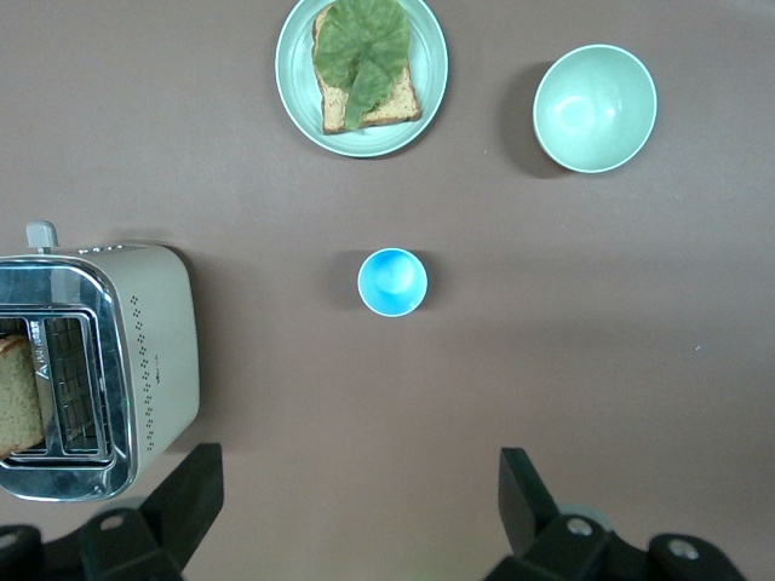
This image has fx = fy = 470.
**Question:** A guess about which side of the blue cup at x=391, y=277 the toaster is on turned out correct. Which side was guessed, right or left?
**Answer:** Left

**Question:** After giving the photo a quarter turn to the right, is the gripper below or above the toaster?
**Answer:** Below

